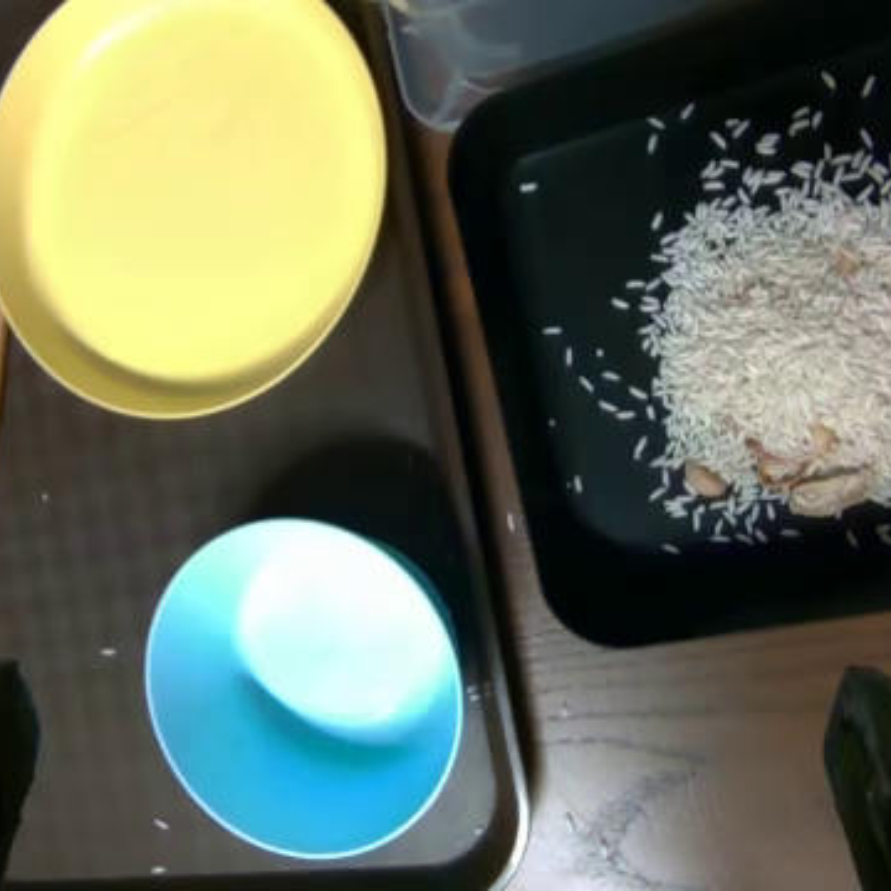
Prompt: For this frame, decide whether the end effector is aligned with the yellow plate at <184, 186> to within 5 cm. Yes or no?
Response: No

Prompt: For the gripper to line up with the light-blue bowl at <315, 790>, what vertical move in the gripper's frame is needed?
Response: 17.9 cm down

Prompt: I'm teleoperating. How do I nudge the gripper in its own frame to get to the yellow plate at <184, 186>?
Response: 10.2 cm left, 2.9 cm up, 27.9 cm forward

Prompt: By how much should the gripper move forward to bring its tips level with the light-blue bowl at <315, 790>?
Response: 15.3 cm

